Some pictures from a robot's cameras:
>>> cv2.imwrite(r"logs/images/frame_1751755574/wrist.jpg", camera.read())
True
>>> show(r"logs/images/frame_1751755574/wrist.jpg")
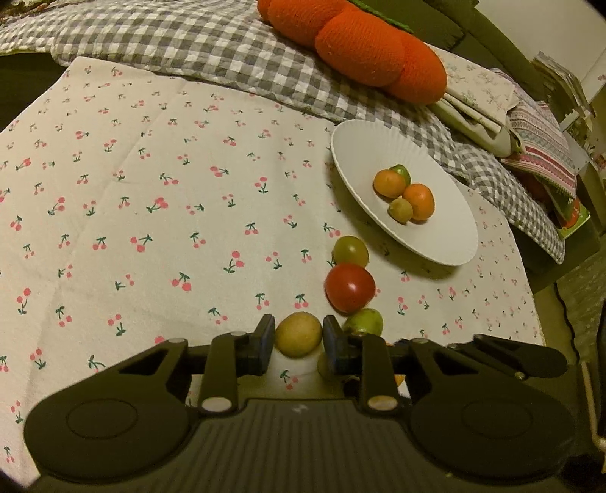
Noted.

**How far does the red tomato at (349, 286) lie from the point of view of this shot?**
20.0 centimeters

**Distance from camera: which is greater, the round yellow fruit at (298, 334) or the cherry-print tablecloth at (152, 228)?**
The cherry-print tablecloth

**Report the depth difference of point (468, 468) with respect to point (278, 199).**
-21.0 centimeters

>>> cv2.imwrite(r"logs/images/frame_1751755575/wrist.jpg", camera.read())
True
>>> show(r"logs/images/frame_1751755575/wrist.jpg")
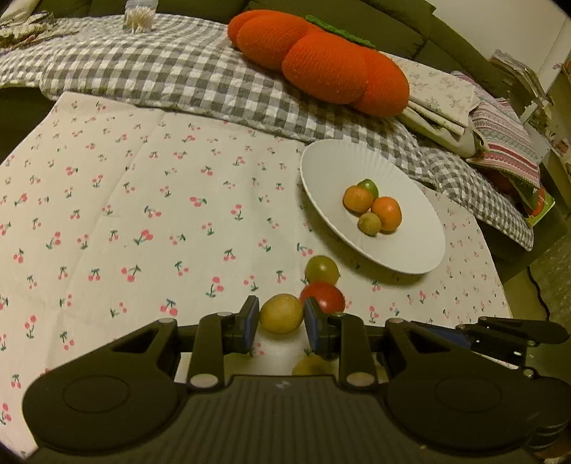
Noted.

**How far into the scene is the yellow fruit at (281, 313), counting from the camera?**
16.4 centimeters

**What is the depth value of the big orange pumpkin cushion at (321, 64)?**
31.1 centimeters

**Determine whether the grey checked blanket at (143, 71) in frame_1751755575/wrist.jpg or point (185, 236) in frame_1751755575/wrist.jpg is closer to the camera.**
Point (185, 236) in frame_1751755575/wrist.jpg

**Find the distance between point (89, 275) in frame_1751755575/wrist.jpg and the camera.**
17.0 centimeters

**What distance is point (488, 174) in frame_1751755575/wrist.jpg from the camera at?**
57.7 centimeters

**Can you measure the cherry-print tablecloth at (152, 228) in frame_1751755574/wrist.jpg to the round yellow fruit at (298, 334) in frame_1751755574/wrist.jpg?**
12.9 centimeters

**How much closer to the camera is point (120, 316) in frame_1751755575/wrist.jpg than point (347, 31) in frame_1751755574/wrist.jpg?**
11.6 centimeters

